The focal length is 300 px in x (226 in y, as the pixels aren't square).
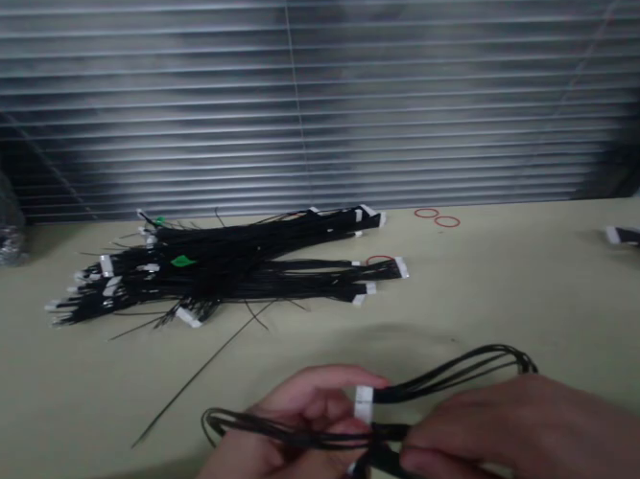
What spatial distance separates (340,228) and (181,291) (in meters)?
0.222

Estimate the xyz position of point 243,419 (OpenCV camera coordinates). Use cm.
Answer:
(-3.7, 11.6, 14.5)

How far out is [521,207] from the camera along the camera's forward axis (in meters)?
0.487

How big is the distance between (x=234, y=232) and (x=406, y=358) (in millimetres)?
286

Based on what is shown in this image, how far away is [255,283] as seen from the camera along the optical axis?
327mm

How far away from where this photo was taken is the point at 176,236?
0.411 m

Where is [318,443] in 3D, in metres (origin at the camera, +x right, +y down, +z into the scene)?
(-0.001, 0.124, 0.135)

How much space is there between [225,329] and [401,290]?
0.593ft

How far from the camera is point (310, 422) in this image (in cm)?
17.0

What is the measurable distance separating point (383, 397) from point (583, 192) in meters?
0.571

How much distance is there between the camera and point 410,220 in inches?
18.08

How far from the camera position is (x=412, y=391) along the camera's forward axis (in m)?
0.152

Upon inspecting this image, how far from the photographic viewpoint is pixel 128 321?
291 millimetres

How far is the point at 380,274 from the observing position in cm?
33.3

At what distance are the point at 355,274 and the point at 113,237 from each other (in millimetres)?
364

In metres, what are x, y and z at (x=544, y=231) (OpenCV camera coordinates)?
(0.311, -0.015, 0.413)

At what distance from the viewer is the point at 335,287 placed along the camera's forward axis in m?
0.317
